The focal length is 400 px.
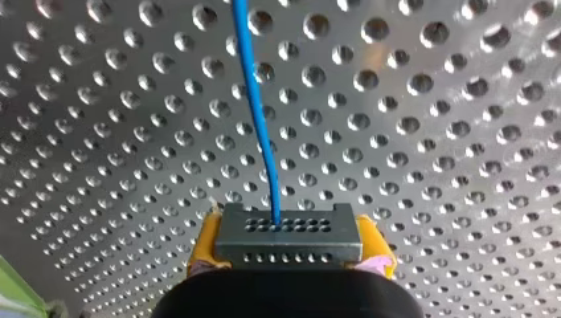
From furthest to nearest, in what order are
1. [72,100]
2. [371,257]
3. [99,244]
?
[99,244]
[72,100]
[371,257]

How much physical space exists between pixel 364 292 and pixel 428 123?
4.15 inches

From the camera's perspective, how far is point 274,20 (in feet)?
0.46

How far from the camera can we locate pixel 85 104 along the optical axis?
0.18m

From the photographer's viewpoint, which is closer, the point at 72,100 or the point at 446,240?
the point at 72,100

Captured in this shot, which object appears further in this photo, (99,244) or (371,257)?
(99,244)

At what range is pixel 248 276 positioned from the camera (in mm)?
84

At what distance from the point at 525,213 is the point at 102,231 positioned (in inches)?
9.83

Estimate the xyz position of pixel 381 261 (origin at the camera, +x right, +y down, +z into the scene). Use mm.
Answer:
(28, 26, 112)

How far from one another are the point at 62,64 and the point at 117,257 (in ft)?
0.54

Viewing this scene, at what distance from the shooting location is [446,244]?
8.87 inches

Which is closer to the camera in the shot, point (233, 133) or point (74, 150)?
point (233, 133)

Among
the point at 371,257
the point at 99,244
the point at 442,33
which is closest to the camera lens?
the point at 371,257

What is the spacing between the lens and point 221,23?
145 mm

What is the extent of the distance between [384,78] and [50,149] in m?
0.17

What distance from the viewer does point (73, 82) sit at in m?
0.17

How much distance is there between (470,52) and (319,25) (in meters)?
0.05

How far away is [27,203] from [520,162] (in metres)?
0.28

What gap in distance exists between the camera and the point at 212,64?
16.0 cm

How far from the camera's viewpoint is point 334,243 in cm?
10.9

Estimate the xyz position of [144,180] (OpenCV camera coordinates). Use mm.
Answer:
(-75, 6, 219)

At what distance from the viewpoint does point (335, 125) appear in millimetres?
172

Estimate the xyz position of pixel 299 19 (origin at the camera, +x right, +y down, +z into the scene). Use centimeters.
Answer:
(0.6, -5.3, 14.0)
